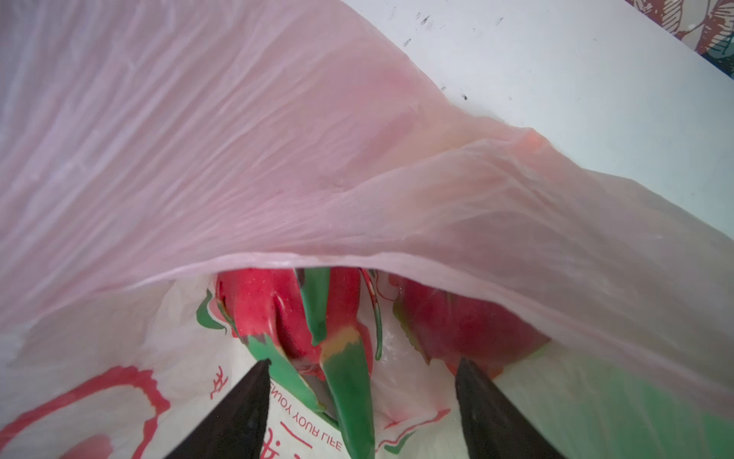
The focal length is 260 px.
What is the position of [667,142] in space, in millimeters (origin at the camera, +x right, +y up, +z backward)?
(324, 84, -276)

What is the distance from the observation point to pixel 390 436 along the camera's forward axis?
0.19m

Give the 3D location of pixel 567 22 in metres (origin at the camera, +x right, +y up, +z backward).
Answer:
(0.239, 0.226, -0.304)

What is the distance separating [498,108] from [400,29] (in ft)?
0.44

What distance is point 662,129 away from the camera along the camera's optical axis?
0.916 ft

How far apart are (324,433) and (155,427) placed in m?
0.12

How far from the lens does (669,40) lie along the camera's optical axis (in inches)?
12.29

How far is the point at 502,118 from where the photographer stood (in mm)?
264

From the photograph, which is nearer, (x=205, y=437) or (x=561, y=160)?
(x=205, y=437)

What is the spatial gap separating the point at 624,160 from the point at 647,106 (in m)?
0.08

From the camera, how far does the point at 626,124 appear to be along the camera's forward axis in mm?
277

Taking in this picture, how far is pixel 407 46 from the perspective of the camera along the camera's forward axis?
0.902 ft

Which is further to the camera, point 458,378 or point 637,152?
point 637,152

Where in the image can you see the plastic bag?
(278,159)

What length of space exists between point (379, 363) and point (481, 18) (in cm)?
35.4

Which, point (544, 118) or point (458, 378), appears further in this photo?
point (544, 118)

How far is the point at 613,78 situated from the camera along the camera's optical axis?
11.43 inches

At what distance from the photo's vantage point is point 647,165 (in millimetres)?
267
